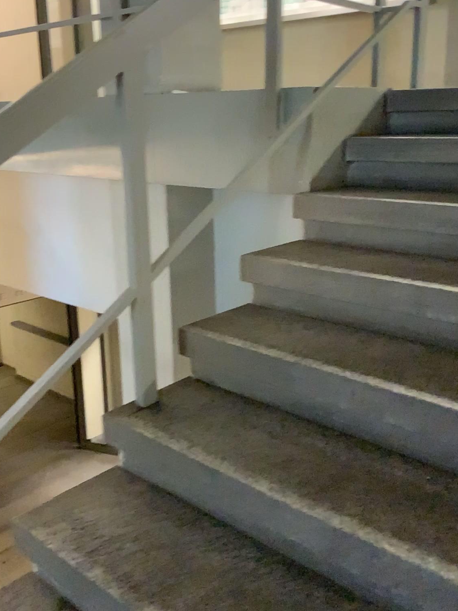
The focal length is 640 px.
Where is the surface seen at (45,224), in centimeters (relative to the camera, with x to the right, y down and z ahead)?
(-112, -50, 389)

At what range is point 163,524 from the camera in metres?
1.50

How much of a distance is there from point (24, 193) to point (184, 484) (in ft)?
9.36

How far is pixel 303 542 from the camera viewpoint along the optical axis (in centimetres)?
132

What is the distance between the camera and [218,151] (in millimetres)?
2431

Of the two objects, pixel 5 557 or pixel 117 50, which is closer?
pixel 117 50

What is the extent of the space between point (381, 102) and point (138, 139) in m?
1.18

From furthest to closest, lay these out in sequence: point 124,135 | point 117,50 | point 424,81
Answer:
point 424,81, point 124,135, point 117,50

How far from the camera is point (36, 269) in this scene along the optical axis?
4.00 m

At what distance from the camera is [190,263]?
9.56 feet

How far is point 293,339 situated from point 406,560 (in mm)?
711

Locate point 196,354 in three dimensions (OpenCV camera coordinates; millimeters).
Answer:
(-91, 138, 1821)

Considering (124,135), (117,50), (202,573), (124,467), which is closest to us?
(202,573)

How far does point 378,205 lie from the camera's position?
195 centimetres

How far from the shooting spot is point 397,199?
1.96 meters

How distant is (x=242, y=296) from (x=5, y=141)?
1.83m

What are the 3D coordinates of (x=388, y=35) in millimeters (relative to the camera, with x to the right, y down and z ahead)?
(613, -1040, 2470)

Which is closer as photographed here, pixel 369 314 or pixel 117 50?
pixel 117 50

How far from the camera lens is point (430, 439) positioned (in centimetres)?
140

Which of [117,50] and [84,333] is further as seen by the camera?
[84,333]

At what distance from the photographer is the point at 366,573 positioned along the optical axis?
1.22 meters

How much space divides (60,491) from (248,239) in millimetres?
1479

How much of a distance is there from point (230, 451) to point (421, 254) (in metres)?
0.87
